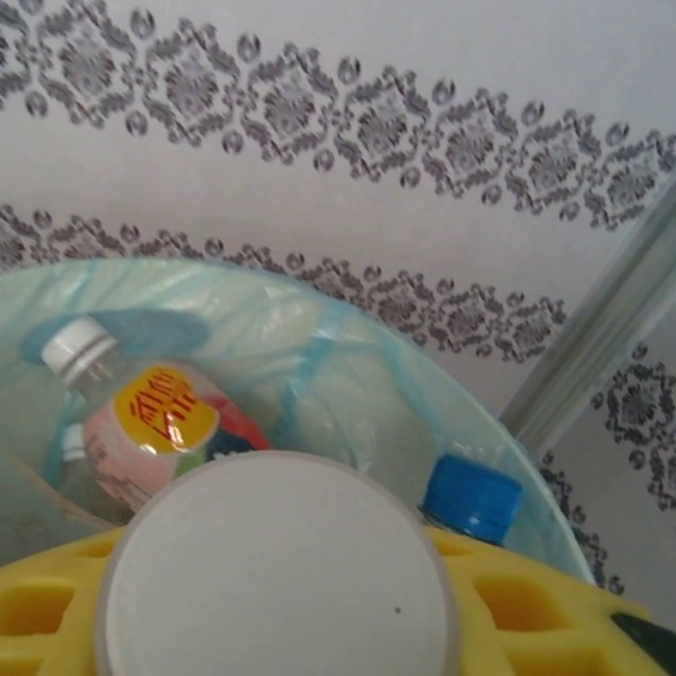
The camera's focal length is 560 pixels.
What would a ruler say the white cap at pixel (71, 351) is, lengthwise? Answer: 1 inch
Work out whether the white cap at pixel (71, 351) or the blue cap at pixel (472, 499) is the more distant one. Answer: The white cap
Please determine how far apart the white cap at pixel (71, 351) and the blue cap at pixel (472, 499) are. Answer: 7 inches
